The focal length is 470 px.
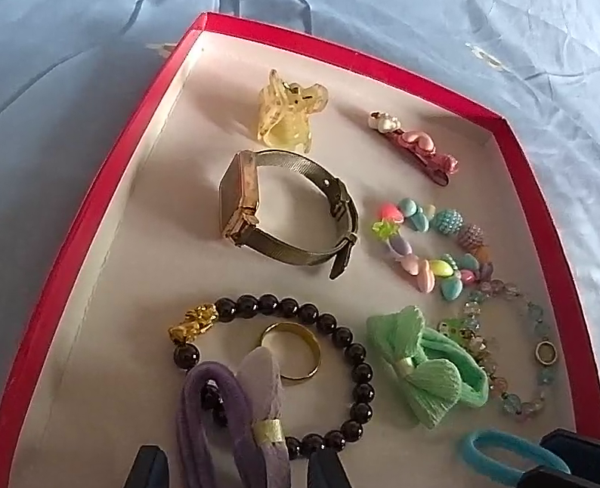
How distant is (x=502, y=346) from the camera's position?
0.20 meters

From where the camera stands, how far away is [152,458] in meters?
0.10

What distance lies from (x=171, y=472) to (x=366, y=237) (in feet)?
0.43

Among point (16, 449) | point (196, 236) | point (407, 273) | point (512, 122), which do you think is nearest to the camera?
point (16, 449)

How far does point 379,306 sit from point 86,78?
18.5 centimetres

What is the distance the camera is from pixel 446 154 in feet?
0.94

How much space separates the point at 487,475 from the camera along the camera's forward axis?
151 millimetres

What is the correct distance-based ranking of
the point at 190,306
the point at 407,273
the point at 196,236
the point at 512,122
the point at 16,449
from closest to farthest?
the point at 16,449 < the point at 190,306 < the point at 196,236 < the point at 407,273 < the point at 512,122

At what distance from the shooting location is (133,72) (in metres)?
0.23

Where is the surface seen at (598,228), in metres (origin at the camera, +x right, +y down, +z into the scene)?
(0.229, -0.024, 0.307)

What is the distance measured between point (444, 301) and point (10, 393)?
6.86 inches

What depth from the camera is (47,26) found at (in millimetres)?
285

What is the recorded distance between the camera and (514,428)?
0.17 m

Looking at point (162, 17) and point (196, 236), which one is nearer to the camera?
point (196, 236)

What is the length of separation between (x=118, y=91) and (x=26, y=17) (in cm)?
17.1

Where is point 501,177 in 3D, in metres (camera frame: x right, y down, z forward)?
(0.131, -0.048, 0.283)

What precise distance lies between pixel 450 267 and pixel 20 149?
7.67 inches

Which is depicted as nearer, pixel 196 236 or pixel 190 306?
pixel 190 306

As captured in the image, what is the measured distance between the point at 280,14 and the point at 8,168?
0.27 metres

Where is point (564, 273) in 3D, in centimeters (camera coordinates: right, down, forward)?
(13.6, 0.8, 21.2)

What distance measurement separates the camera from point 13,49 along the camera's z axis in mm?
253

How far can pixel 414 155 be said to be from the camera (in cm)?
27.0
